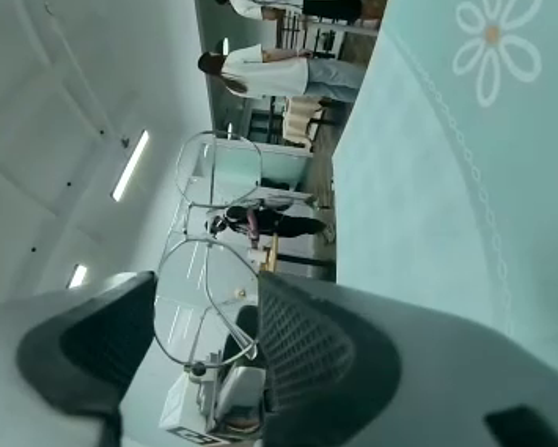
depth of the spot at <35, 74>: 1.367 metres
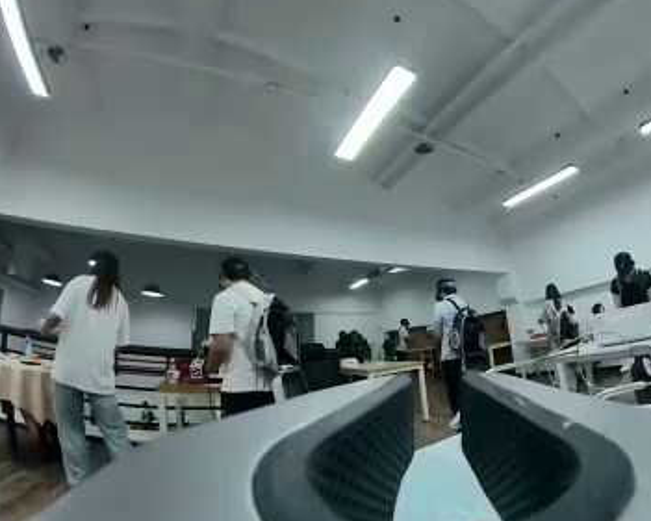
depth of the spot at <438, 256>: 4.081 metres
